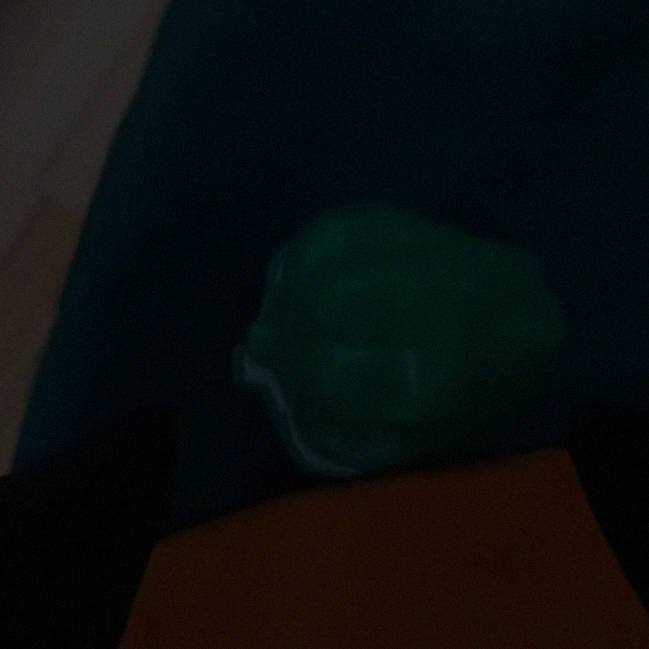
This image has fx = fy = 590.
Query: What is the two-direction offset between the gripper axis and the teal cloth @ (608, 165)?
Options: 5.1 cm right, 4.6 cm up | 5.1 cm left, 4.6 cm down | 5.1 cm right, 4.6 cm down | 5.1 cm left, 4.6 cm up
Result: 5.1 cm right, 4.6 cm up
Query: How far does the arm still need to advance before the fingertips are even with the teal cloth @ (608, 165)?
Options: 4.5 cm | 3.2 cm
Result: 3.2 cm
